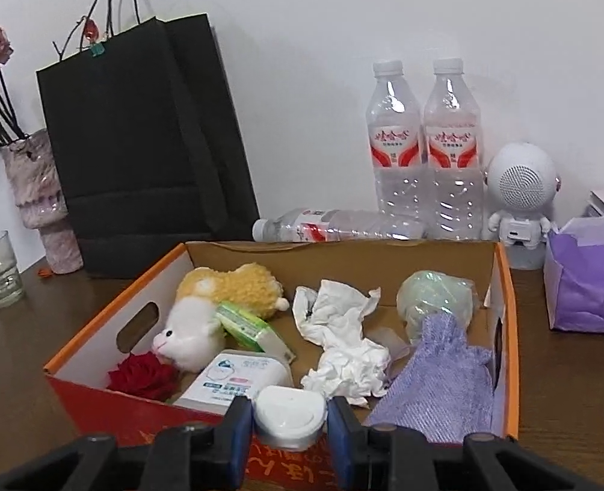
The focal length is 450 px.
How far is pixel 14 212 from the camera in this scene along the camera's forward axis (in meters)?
0.829

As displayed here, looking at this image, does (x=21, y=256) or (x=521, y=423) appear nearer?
(x=521, y=423)

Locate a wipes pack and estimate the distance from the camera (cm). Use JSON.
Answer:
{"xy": [235, 376], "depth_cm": 29.9}

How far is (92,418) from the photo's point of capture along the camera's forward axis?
0.961 feet

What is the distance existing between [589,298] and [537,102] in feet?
0.793

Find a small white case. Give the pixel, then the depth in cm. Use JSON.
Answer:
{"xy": [290, 413], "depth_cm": 13.7}

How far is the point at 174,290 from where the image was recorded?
45.1 cm

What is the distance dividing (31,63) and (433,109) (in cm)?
66.4

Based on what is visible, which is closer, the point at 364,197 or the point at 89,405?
the point at 89,405

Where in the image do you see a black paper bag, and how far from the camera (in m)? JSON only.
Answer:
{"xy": [145, 151], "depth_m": 0.504}

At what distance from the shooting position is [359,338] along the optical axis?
357 mm

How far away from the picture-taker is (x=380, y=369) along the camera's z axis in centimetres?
31.6

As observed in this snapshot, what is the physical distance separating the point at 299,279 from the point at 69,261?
43.3 centimetres

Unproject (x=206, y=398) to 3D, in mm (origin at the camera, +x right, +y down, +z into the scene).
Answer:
(-64, 101, 282)

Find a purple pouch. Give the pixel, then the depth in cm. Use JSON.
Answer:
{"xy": [440, 386], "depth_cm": 26.1}

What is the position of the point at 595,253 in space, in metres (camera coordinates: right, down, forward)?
(0.255, -0.001, 0.328)

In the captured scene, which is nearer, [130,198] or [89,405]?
[89,405]

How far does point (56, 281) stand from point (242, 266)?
38.4 centimetres

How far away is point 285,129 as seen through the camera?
563 millimetres

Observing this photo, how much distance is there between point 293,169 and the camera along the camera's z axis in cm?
58.5

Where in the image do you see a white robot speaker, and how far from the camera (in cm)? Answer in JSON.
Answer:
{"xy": [521, 196], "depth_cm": 42.9}

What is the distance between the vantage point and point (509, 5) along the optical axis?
1.323 feet

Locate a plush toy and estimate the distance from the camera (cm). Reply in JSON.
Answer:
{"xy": [199, 325], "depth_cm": 36.8}
